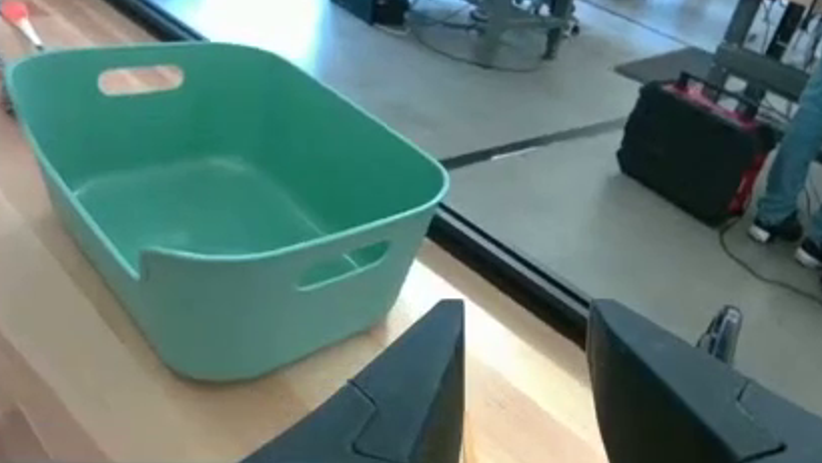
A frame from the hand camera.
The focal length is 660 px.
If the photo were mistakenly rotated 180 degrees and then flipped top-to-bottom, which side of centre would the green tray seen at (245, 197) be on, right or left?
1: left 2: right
2: right
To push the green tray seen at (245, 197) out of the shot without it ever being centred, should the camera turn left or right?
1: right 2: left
1: right
